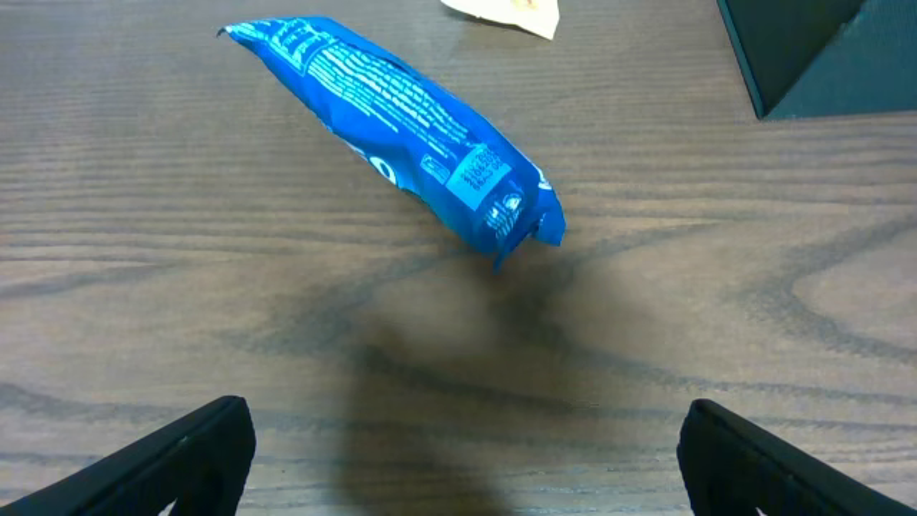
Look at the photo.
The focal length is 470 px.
Q: lateral offset of the blue packet seen at (434, 148) from the end effector's fingertips. In meters, please. Number only. Positive means right.
Answer: -0.010
What's the vertical misalignment between the gripper heading and the blue packet seen at (434, 148), seen in the wrist cam? In meters, please. Number only. Positive means down.
Answer: -0.029
What's the remaining forward stroke to the blue packet seen at (434, 148)? In meters, please. Number only.
Answer: 0.118
